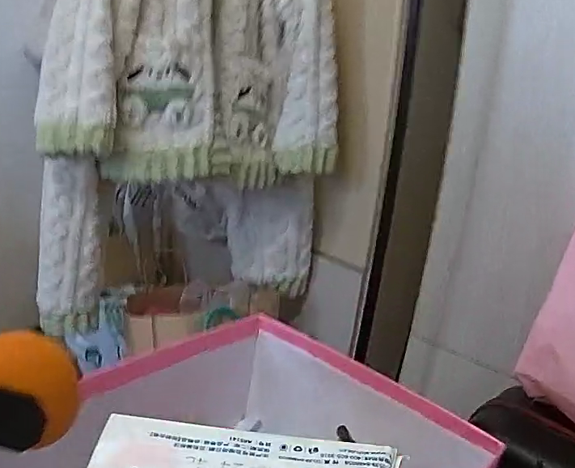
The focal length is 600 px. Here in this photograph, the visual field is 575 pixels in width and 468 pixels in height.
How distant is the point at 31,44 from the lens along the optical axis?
136.2 centimetres

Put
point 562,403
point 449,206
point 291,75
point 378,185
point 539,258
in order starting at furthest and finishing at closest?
point 378,185 → point 291,75 → point 449,206 → point 539,258 → point 562,403

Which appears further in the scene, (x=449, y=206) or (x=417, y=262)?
(x=417, y=262)

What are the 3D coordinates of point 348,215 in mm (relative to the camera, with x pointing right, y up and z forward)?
(127, 40, 1265)

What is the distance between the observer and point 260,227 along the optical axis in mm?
1266

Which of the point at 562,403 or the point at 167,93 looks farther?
the point at 167,93

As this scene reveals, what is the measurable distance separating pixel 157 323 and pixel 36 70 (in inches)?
30.33

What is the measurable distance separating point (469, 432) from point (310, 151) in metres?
0.820

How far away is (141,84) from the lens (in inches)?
36.74

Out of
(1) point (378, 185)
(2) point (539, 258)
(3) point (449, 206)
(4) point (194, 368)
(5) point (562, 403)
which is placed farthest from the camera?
(1) point (378, 185)

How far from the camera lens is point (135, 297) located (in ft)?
4.136

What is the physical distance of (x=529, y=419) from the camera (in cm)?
79.9

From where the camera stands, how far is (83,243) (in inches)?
39.46

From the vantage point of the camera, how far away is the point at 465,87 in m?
0.954

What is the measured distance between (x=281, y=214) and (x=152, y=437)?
44.52 inches

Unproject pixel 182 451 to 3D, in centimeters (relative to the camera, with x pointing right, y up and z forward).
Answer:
(-2.4, -4.9, 12.8)

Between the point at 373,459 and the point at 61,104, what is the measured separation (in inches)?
34.05

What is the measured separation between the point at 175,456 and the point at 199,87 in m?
0.909

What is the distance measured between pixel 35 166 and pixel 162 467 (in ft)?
4.972

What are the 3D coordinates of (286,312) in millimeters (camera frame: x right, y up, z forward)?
(-2, -182, 1398)

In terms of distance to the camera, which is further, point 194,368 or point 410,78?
point 410,78

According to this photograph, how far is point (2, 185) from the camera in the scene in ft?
4.678

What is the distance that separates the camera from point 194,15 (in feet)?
3.112
